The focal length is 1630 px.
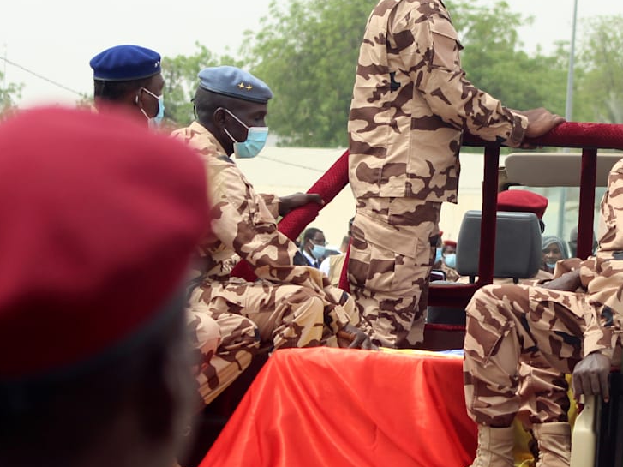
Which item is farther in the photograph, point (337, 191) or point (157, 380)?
point (337, 191)

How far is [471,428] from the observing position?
5332mm

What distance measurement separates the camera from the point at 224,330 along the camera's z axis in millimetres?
5499

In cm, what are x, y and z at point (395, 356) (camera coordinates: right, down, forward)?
(28, 40, 533)

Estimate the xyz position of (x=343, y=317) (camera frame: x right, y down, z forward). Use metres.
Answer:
(0.11, 0.30, 5.83)

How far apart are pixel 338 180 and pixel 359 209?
6.8 inches

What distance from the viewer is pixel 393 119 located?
651 cm

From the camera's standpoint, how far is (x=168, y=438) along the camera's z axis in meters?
1.32

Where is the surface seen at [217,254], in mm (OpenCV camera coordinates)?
(-327, 72, 5704)

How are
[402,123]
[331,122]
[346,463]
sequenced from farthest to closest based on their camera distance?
[331,122]
[402,123]
[346,463]

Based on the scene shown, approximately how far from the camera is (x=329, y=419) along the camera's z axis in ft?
17.5

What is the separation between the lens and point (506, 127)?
637cm

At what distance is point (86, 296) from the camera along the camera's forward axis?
3.68 feet

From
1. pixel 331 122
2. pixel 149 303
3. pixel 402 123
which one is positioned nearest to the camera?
pixel 149 303

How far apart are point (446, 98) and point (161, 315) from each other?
17.2 feet

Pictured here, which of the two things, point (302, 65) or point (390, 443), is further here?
point (302, 65)

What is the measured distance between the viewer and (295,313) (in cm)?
562

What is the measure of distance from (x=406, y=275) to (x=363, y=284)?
6.8 inches

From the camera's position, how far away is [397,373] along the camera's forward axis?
5288 millimetres

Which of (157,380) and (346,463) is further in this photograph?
(346,463)

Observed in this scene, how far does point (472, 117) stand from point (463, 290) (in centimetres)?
110

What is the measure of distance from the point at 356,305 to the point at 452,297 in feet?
3.42

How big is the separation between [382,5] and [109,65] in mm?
1232
